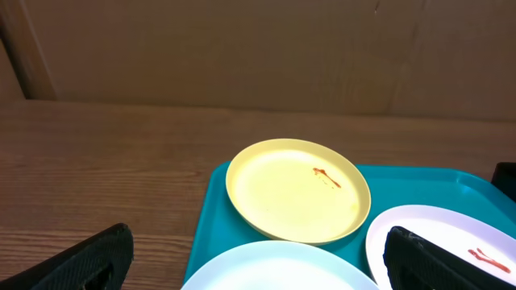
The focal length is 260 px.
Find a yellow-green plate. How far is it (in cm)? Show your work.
Position in the image: (298, 189)
Edge pixels: (226, 179), (370, 202)
Size in the image = √((370 − 226)² + (202 − 179)²) = 146 px
Real size ≈ 18.5 cm
Depth = focal length × real size / size in the image = 260 × 18.5 / 146 = 32.9 cm
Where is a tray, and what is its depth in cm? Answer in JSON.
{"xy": [441, 188], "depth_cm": 39.1}
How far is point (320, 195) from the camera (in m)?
0.355
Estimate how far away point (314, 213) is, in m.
0.329
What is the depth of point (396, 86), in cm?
59.9
